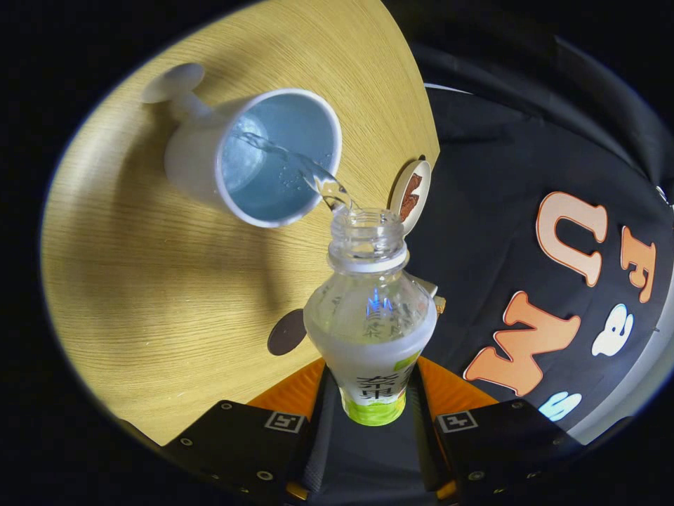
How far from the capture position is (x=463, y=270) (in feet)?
2.006

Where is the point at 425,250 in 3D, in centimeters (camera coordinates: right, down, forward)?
(27.6, -1.0, 68.2)

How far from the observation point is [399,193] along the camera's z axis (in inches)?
16.83

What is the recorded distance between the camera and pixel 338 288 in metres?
0.093

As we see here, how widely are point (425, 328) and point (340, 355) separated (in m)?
0.037

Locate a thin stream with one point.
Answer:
(298,165)

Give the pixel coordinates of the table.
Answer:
(143,281)

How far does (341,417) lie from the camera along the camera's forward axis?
73.0 cm

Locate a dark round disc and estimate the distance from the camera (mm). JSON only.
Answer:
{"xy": [286, 333], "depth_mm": 395}

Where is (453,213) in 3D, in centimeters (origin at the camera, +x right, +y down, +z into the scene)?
(36.7, -15.0, 65.7)

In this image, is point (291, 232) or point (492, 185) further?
point (492, 185)

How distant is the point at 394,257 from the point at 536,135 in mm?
1004

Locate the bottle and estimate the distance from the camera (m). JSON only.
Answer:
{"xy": [371, 308], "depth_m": 0.086}

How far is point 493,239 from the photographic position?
22.84 inches

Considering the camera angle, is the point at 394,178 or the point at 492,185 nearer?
the point at 394,178

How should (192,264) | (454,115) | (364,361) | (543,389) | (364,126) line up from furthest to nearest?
1. (454,115)
2. (543,389)
3. (364,126)
4. (192,264)
5. (364,361)

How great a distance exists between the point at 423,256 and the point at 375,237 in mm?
653

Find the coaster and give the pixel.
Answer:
(411, 195)

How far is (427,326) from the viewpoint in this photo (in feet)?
0.283

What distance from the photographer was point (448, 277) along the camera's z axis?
0.629 metres

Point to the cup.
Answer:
(255,159)

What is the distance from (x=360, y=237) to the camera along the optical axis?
82 millimetres

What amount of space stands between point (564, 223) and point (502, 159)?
341mm
